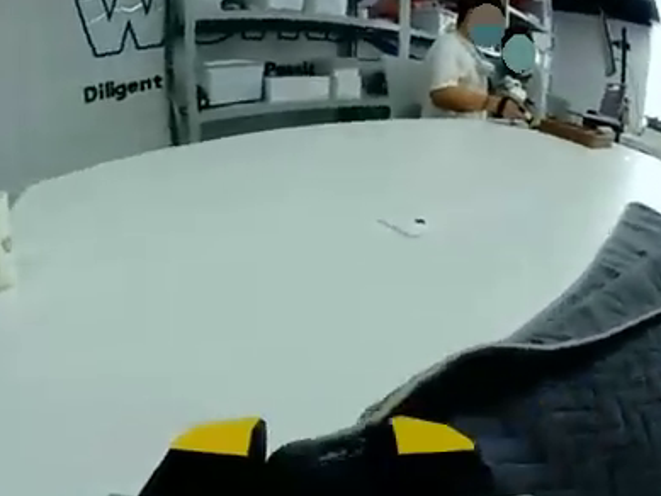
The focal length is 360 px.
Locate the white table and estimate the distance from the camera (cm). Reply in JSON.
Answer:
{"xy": [209, 262], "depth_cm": 29.4}

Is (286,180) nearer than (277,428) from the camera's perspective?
No

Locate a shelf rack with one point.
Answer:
(184,24)

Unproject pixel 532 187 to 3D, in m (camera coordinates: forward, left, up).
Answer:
(0.504, -0.322, 0.098)

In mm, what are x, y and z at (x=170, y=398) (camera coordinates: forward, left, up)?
(166, 85, -80)

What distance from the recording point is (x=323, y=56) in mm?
2640

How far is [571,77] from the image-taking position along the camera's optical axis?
13.839 feet

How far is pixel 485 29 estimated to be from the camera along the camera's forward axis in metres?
1.340

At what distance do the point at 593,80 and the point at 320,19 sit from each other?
4.755 metres

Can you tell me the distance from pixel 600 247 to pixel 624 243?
0.051 meters

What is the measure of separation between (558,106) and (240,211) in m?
4.500

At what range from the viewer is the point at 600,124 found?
1611mm

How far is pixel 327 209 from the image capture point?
15.53 inches

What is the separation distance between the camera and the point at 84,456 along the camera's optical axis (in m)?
0.124

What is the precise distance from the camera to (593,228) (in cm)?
37.2

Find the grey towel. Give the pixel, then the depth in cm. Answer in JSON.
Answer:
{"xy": [566, 398], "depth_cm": 15.4}

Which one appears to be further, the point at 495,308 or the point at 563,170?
the point at 563,170

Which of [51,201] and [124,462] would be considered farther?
[51,201]

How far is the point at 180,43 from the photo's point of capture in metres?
1.864

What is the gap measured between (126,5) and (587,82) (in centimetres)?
582.5
